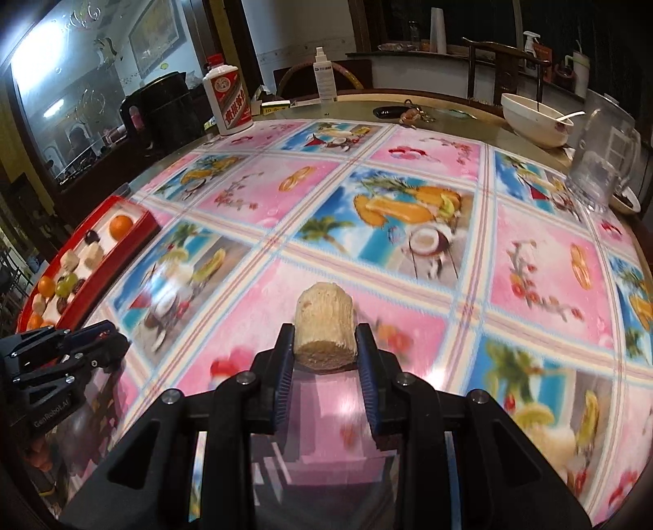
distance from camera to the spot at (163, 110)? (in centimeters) 44.4 cm
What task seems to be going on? The gripper seems to be about to pick up the pale cylindrical object from the table.
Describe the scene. A black two-fingered gripper reaches over a table covered with a colourful cloth printed with fruit and beach pictures. A pale, stubby cylindrical object stands near the fingertips, with a red tray of round items on the left and a white bowl and clear pitcher on the right. Bottles, a chair and a counter are visible in the background.
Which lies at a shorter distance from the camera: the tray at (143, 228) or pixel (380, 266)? Pixel (380, 266)
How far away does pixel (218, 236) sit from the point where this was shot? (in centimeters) 21.5 cm
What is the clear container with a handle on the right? A clear pitcher
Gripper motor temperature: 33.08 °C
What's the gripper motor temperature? 33.08 °C
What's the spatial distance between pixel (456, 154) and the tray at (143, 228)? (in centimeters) 37.8 cm
